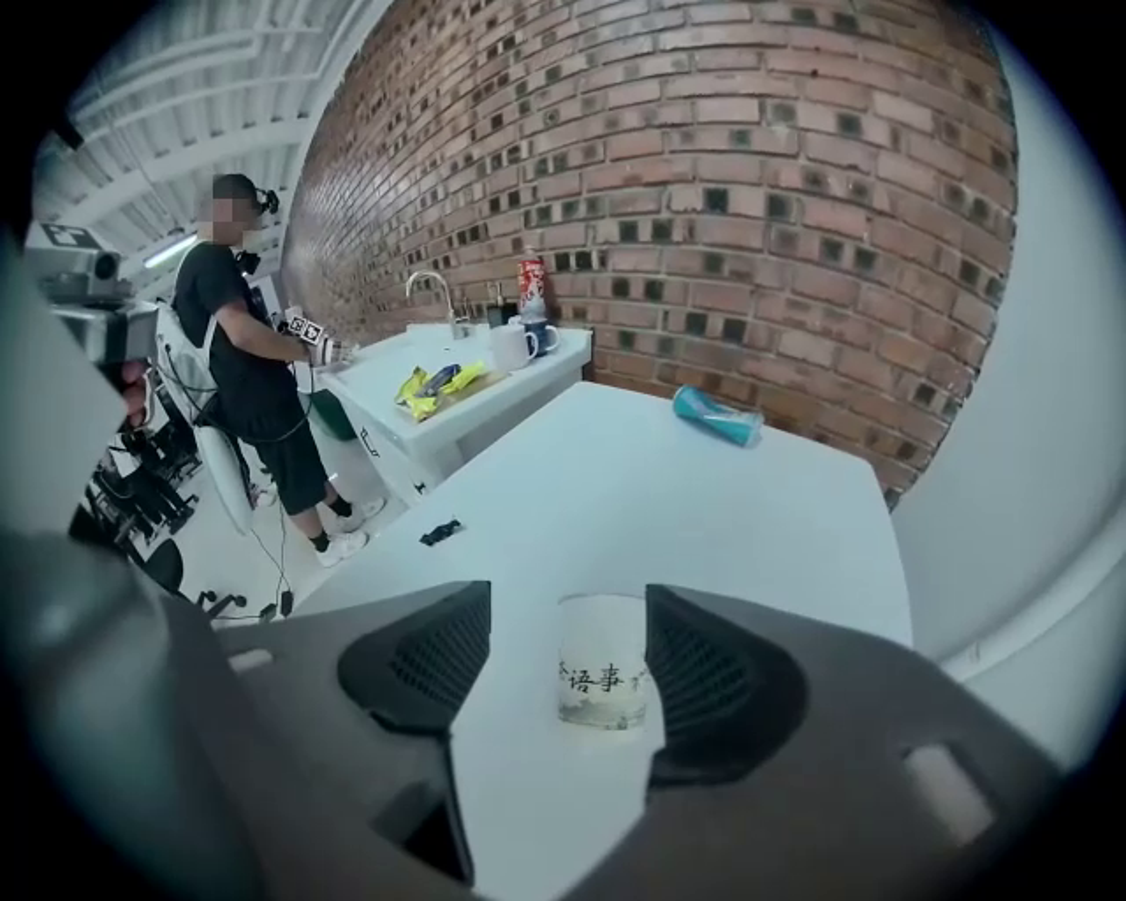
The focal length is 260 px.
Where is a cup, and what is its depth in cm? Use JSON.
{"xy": [514, 345], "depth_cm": 58.0}
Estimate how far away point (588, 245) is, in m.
0.52
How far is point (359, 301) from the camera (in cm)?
139.6
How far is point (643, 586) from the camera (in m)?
0.23
